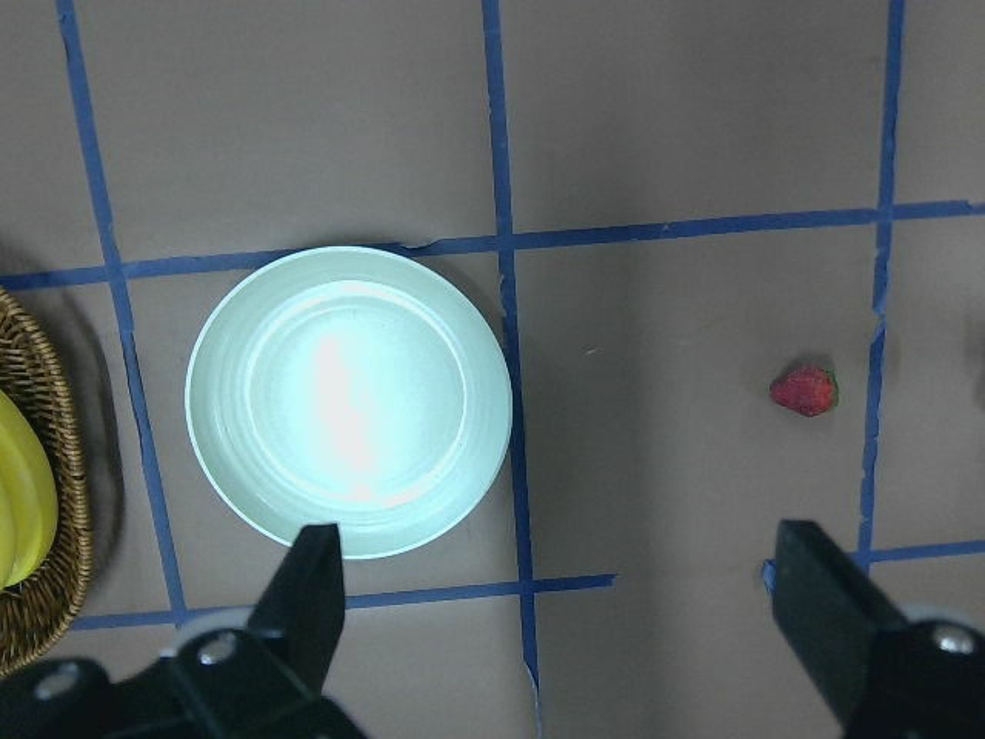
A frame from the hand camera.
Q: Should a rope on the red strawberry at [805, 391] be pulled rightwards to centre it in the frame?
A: No
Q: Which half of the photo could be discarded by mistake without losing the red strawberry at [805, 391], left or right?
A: Left
